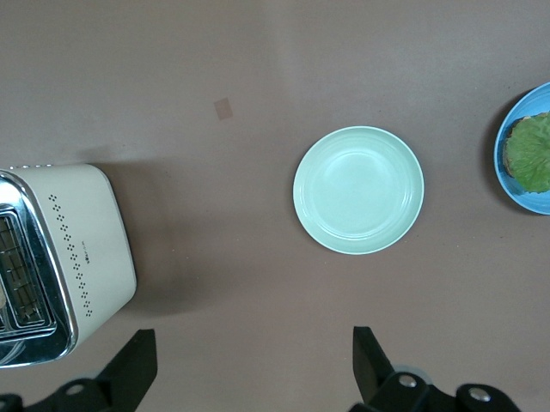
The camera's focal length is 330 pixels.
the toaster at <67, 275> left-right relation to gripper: left
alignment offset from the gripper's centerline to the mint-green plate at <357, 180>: right 5.4 inches; up 3.0 inches
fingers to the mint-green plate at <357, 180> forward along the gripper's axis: 14.6 inches
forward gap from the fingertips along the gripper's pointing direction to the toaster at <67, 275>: 9.6 inches
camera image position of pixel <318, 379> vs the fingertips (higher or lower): lower
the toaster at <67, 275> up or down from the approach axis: down
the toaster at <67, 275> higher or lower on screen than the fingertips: higher
